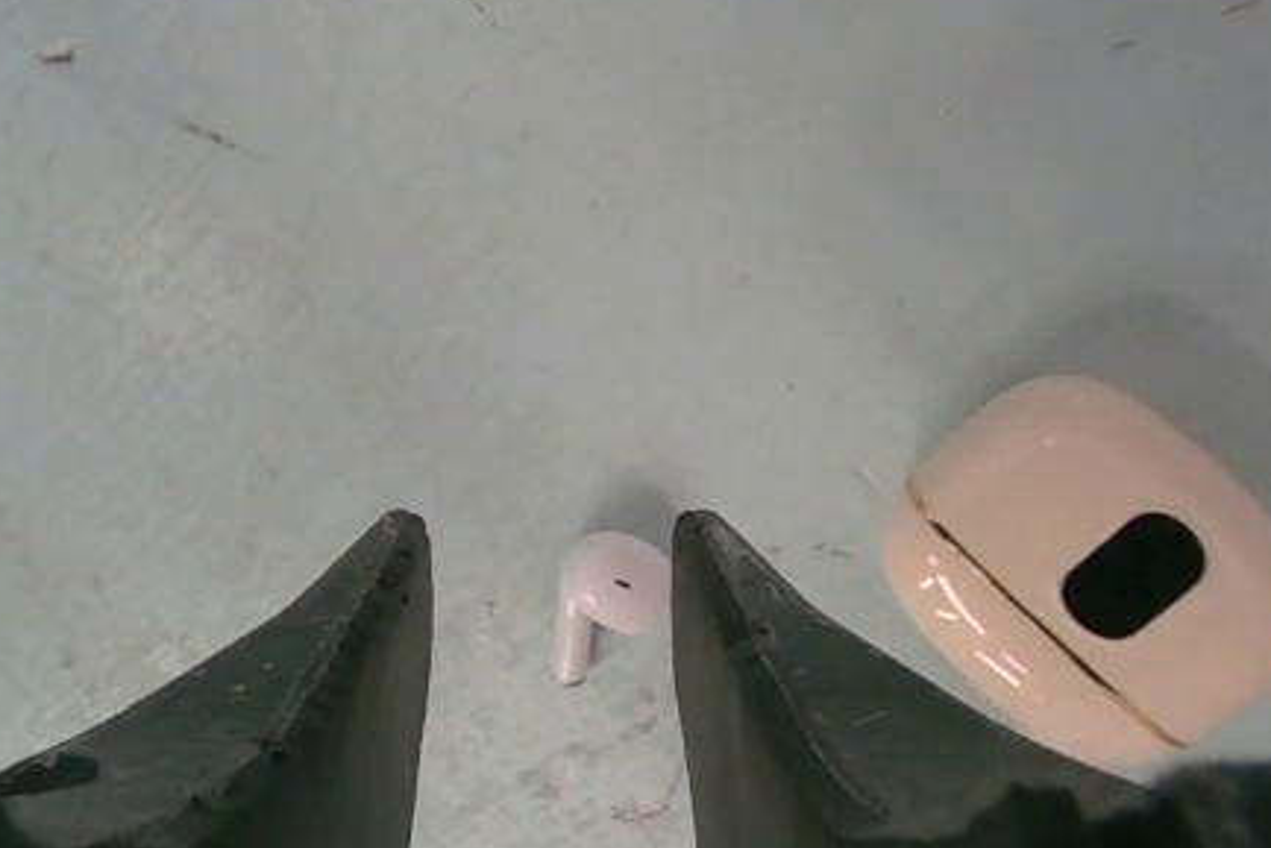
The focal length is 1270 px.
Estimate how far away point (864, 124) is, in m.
0.183
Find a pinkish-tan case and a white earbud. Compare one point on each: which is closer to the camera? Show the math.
Pinkish-tan case: at (1096, 576), depth ≈ 16.6 cm
White earbud: at (614, 582), depth ≈ 20.6 cm
Compare the depths: 16.6 < 20.6
Closer to the camera: pinkish-tan case
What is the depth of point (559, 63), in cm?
19.4
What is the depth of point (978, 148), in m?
0.179
